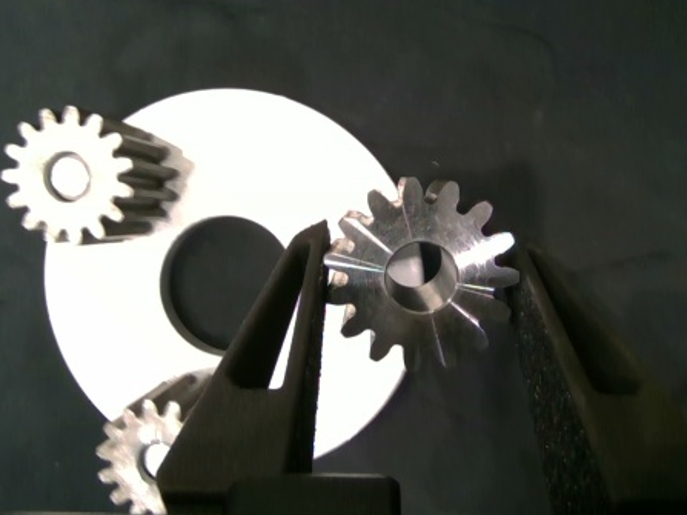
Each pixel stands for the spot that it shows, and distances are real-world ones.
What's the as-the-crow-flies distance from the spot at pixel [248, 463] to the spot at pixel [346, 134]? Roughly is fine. 125 millimeters
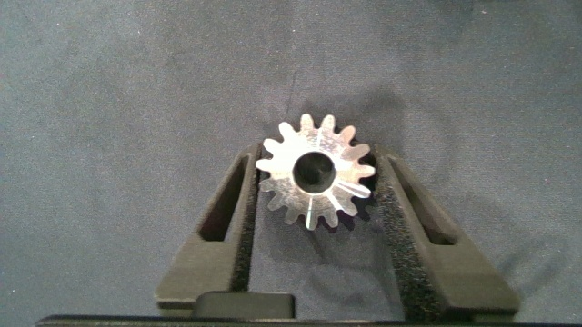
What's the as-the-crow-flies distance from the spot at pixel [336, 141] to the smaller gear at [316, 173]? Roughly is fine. 21 millimeters
